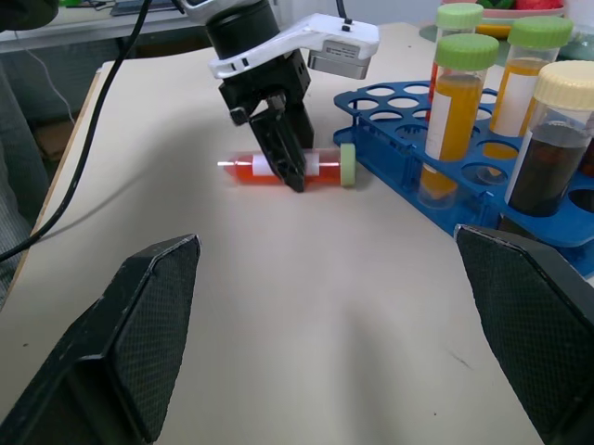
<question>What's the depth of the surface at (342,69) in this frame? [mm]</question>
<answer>258 mm, roughly.</answer>
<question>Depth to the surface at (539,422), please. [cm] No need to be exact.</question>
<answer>Maybe 7 cm.</answer>
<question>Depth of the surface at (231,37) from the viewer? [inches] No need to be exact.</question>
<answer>Estimated at 10 in.</answer>
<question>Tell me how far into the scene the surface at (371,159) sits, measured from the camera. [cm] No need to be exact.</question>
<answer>Roughly 32 cm from the viewpoint.</answer>
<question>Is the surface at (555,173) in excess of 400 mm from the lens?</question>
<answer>No.</answer>
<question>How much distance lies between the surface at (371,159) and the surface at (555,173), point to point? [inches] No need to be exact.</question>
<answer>My estimate is 6 in.</answer>
